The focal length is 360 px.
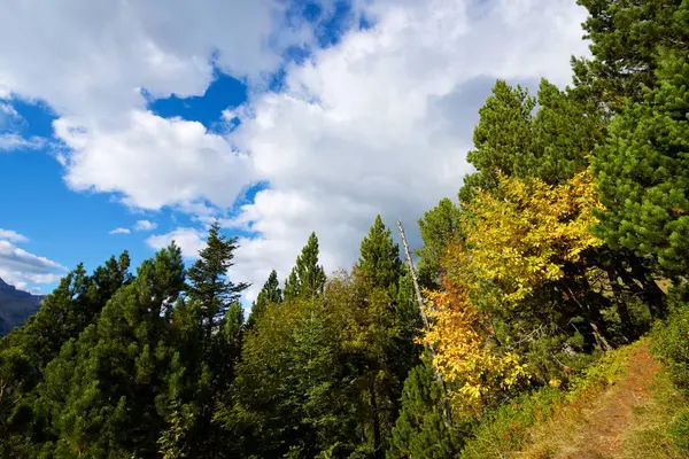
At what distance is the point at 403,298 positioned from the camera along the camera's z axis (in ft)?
77.6

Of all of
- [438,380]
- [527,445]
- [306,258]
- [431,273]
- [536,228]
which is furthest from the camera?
[306,258]

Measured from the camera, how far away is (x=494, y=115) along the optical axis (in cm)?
1584

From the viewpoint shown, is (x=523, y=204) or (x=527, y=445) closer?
(x=527, y=445)

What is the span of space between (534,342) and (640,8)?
9794 millimetres

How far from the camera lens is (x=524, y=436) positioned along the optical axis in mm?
9695

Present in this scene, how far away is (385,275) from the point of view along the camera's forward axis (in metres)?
26.1

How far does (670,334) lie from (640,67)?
7357mm

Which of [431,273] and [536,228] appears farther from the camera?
[431,273]

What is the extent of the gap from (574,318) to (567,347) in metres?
0.97

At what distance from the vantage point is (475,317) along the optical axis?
1515 cm

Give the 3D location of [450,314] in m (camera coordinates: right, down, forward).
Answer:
(4.27, 3.44, 14.28)

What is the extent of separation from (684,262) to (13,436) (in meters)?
16.8

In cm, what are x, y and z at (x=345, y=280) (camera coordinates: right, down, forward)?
(4, 359, 2497)

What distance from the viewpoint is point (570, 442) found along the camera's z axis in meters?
8.28

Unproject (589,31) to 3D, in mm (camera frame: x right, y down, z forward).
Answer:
(7578, -6123, 10984)

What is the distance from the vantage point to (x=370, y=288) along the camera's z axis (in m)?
25.0

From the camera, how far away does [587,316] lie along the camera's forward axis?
11.7 m

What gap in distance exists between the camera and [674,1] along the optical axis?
9.05 m

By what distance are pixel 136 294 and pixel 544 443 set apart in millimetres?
13923

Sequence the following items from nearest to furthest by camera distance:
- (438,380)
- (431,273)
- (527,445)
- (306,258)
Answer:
(527,445), (438,380), (431,273), (306,258)

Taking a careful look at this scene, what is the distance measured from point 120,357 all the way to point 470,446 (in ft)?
40.6
